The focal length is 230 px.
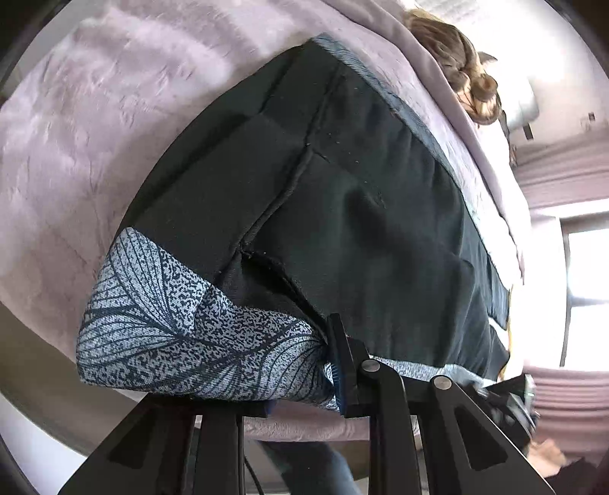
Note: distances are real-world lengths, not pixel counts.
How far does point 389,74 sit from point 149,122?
36.0 cm

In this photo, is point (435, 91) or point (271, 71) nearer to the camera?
point (271, 71)

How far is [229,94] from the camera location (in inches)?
4.96

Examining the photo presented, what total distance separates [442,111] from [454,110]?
3.0 centimetres

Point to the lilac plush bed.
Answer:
[76,126]

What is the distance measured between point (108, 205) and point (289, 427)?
181 millimetres

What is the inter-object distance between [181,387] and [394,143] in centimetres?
26.8

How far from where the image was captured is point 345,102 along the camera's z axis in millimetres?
181

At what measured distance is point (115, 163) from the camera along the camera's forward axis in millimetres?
93

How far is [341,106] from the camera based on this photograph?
17.9 centimetres

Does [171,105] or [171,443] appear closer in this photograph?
[171,443]

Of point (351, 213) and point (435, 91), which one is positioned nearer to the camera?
point (351, 213)

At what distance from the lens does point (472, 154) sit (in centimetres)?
43.2

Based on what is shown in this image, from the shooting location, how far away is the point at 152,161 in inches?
4.20

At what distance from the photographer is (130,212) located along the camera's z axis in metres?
0.090

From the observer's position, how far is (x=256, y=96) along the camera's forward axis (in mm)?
137

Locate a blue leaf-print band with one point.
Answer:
[183,328]

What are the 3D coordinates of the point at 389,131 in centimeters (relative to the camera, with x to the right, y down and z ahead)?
(9.3, -14.5, 21.5)

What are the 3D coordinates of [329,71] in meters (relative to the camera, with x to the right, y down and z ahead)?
(0.025, -0.194, 0.177)
